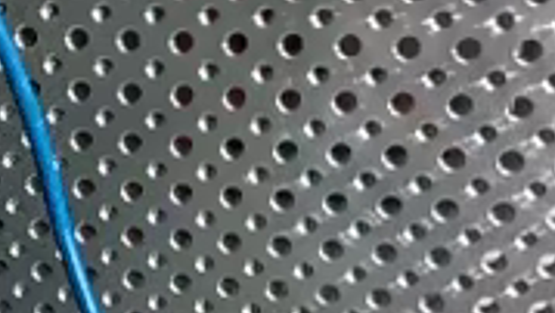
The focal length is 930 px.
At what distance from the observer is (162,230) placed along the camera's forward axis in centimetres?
36.7

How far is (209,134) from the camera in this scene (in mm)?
349

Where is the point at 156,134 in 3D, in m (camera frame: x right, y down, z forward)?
(-0.045, -0.008, 0.351)

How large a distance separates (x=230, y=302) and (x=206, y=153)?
0.065 meters

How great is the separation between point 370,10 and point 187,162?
8.5 centimetres

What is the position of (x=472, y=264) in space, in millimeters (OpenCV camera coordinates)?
(71, 41, 358)

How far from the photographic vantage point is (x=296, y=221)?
359mm

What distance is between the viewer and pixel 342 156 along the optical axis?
353mm

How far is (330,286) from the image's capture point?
37.1cm

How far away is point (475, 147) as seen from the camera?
1.126 feet

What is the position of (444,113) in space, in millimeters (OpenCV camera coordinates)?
(57, -14, 339)

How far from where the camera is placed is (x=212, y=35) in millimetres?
335

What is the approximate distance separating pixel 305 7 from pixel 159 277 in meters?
0.123

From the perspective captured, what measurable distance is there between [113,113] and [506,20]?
13.9cm

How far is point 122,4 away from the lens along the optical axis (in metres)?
0.333

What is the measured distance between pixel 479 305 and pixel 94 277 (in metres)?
0.150

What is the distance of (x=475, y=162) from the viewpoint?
0.345 meters

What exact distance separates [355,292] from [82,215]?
0.367ft
